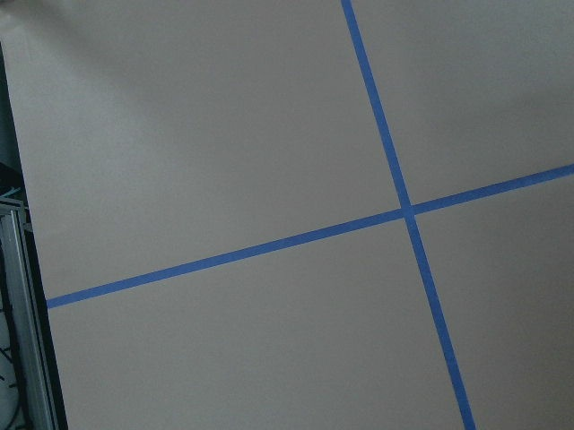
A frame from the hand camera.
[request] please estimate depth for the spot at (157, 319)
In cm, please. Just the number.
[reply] 43.8
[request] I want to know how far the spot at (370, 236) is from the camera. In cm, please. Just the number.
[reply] 42.0
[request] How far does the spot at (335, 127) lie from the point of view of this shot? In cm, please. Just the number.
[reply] 43.5
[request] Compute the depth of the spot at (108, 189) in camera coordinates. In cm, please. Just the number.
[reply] 45.9
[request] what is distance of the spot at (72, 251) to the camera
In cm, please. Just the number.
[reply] 45.7
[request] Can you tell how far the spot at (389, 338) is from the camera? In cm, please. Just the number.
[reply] 40.8
